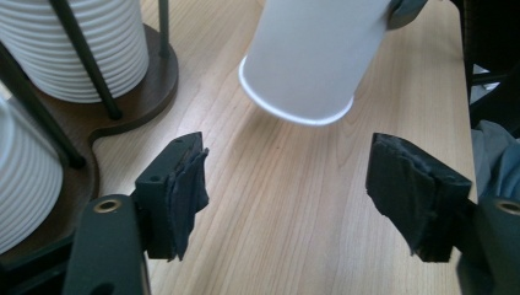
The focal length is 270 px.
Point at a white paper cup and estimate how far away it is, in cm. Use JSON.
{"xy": [318, 37], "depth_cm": 11.8}
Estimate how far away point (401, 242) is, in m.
0.194
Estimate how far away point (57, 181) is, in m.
0.143
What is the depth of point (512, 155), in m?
0.269
